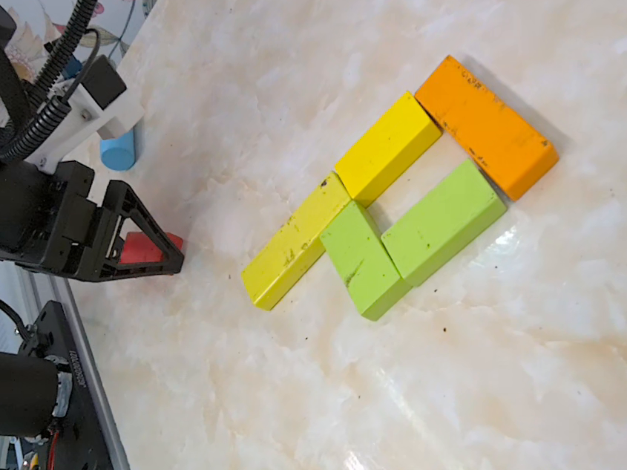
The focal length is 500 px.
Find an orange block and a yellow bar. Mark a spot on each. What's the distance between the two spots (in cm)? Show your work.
Orange block: pixel (510, 150), depth ≈ 24.2 cm
Yellow bar: pixel (292, 249), depth ≈ 30.7 cm
Offset in the image plane ≈ 12.1 cm
Depth offset = 30.7 - 24.2 = 6.5 cm
Total distance = √(offset in the image plane² + depth offset²) = √(12.1² + 6.5²) = 13.7 cm
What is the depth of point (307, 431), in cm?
28.3
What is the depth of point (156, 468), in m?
0.349
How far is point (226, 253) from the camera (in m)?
0.366
